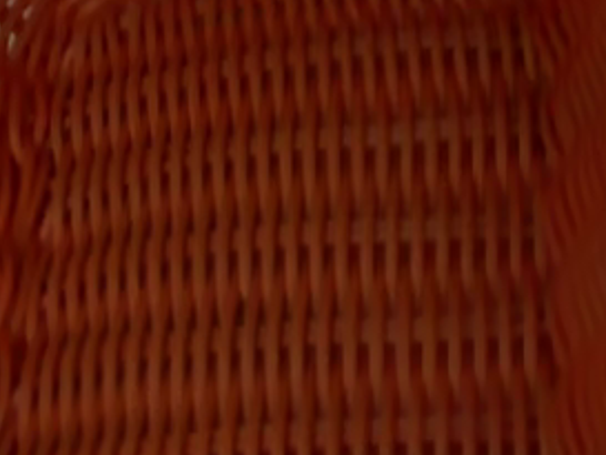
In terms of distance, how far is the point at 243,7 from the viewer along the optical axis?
35.2 cm

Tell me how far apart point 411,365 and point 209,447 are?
1.92 inches

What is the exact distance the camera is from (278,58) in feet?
1.124

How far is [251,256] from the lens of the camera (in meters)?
0.324

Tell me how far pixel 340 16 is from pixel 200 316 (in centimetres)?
8.4

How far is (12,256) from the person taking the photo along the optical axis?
1.115 feet

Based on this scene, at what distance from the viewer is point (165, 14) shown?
0.358 m

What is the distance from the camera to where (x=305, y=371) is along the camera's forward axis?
31.0cm

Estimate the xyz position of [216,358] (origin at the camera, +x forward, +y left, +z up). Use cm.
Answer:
(32.0, 2.0, -3.1)

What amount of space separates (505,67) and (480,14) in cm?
1.7

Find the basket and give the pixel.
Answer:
(278, 256)

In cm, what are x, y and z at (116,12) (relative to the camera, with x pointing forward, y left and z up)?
(36.0, 5.0, 5.8)

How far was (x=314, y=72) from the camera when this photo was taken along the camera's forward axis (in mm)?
340

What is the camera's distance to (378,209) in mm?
321
